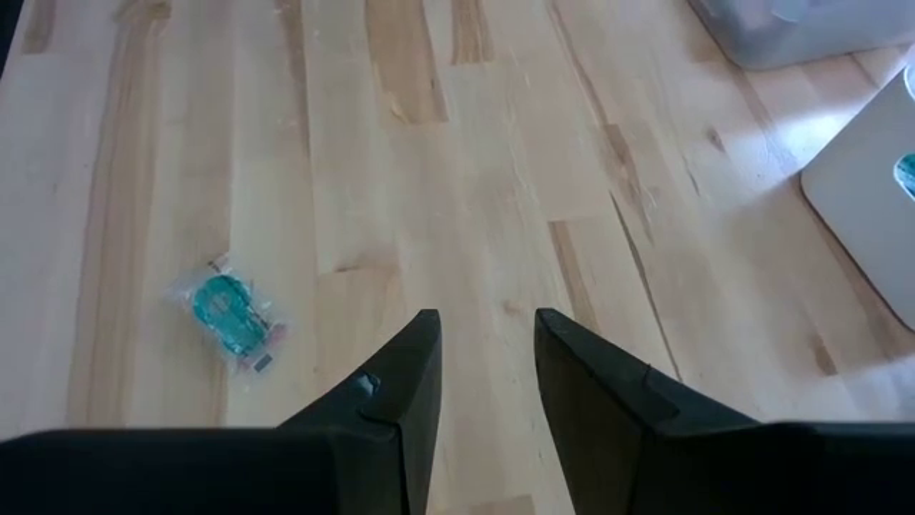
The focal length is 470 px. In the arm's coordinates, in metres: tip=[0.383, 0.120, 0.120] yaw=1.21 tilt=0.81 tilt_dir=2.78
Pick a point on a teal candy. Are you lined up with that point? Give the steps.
Teal candy: at (228, 311)
Going straight down, the gripper lands at: (478, 410)
Error right in the picture: about -0.122 m
Error up in the picture: about 0.043 m
Picture right, in the arm's axes = (cos(yaw), sin(yaw)) = (cos(1.21), sin(1.21)) = (0.353, 0.936)
Picture up, in the arm's axes = (-sin(yaw), cos(yaw)) = (-0.936, 0.353)
Move = error right * picture right + error up * picture up = -0.122 * (0.353, 0.936) + 0.043 * (-0.936, 0.353) = (-0.083, -0.099) m
New position = tip + move = (0.383, 0.120) + (-0.083, -0.099) = (0.300, 0.021) m
Length of the move = sqrt((-0.083)^2 + (-0.099)^2) = 0.129 m
Lined up (within 0.02 m)? 0.129 >= 0.02, so no
